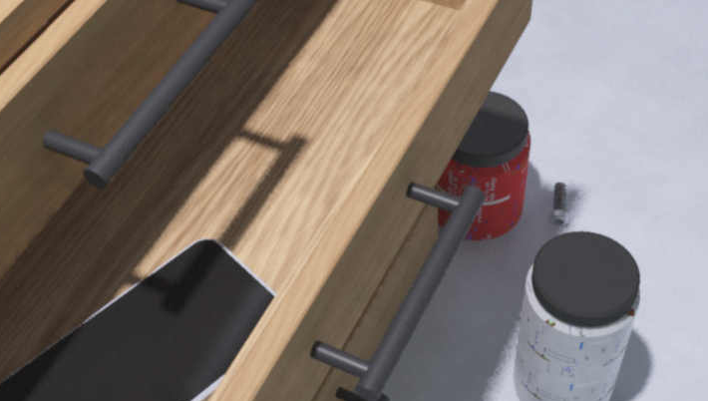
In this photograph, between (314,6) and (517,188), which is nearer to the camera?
(314,6)

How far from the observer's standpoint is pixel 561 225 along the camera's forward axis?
835mm

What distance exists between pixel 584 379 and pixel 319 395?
0.178m

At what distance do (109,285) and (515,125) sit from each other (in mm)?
382

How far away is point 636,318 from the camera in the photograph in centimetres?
77.8

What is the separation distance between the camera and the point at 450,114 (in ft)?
1.657

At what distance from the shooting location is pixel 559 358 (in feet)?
2.143

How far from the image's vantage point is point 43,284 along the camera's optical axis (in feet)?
1.627

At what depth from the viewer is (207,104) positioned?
1.870 feet

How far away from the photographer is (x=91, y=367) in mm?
455

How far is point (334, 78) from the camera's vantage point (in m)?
0.577

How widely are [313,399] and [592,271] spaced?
200 mm

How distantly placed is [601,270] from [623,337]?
0.049 metres

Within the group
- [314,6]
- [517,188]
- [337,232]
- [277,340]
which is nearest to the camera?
[277,340]

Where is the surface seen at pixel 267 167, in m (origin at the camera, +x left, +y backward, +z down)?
(0.047, -0.537, -0.018)

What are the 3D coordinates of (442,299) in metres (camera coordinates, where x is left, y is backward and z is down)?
(-0.071, -0.799, 0.080)
